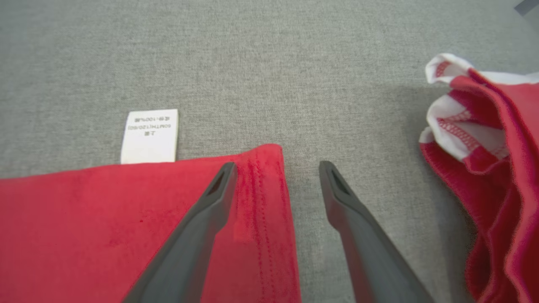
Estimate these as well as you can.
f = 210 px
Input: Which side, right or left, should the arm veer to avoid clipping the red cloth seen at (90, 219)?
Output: right
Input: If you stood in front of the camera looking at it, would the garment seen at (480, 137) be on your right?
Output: no
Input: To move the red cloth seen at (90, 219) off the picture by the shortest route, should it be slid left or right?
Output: left
